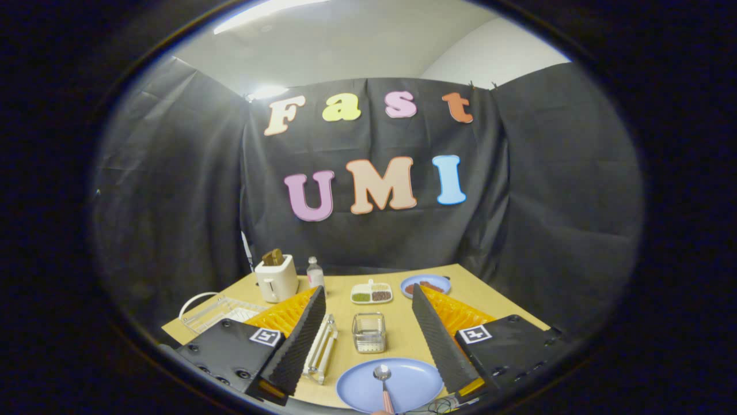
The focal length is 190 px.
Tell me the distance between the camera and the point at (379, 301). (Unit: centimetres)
Approximately 58.3 cm.
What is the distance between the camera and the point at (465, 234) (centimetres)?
Approximately 93.9 cm.
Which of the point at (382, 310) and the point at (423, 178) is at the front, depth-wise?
The point at (382, 310).
